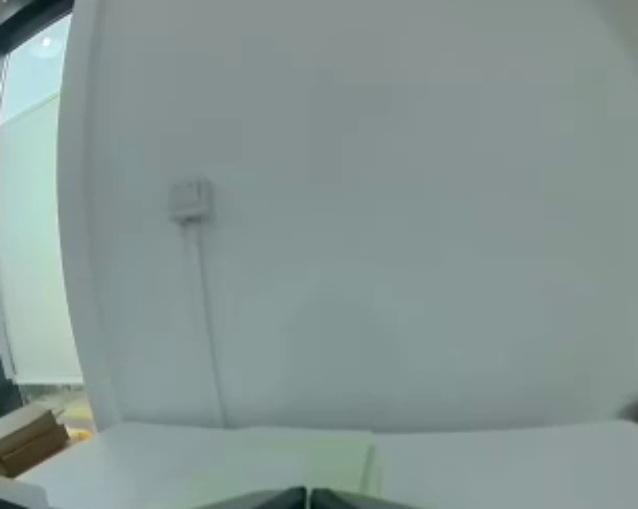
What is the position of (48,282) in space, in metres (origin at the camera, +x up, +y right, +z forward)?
(-0.052, -1.080, 1.024)

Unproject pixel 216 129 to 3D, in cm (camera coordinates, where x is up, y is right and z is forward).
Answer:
(27.8, -21.8, 66.5)

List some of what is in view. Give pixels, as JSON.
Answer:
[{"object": "folder", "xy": [237, 462]}]

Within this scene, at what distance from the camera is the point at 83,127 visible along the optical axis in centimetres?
69.3

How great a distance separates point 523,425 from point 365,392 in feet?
1.229

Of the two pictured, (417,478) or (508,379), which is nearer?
(417,478)

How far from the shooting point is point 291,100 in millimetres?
650

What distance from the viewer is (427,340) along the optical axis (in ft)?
1.916

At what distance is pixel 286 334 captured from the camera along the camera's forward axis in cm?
61.7

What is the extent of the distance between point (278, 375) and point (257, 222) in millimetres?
323

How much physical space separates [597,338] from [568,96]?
0.552 meters

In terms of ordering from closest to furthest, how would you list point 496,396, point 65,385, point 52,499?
point 52,499 < point 496,396 < point 65,385

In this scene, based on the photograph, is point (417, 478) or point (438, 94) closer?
point (417, 478)

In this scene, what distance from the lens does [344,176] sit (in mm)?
627

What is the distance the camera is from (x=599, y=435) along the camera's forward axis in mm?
382

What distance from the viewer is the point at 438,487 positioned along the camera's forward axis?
0.335 m

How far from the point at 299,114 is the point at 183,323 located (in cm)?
50.8

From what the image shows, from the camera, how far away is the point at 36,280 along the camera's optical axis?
3.393 ft
